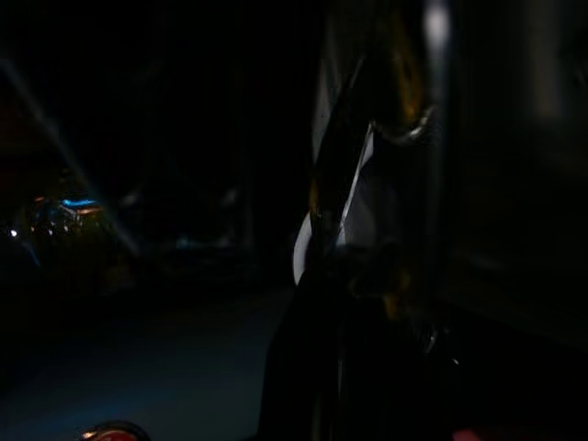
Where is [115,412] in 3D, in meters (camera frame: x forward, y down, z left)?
(0.253, 0.132, 0.122)

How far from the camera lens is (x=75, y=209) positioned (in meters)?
0.301

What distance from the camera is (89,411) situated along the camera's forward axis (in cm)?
24.9

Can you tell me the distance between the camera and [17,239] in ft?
0.959

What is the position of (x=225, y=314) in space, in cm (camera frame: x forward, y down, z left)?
(30.4, 7.8, 5.7)

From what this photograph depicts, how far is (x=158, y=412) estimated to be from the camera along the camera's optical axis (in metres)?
0.261

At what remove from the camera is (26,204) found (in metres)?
0.291

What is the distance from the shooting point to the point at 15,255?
0.962ft

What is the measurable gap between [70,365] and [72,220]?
111 millimetres

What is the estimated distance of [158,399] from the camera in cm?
26.4

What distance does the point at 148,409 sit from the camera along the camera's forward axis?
26.0 cm

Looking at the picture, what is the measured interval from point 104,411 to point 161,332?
0.206 feet

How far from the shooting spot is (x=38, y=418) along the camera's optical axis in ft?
0.786

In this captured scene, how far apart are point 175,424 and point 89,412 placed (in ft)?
0.185

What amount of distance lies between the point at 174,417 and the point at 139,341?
0.061 metres

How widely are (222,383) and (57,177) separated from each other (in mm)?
201

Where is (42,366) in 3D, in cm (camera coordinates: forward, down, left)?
(26.2, 10.3, 17.7)
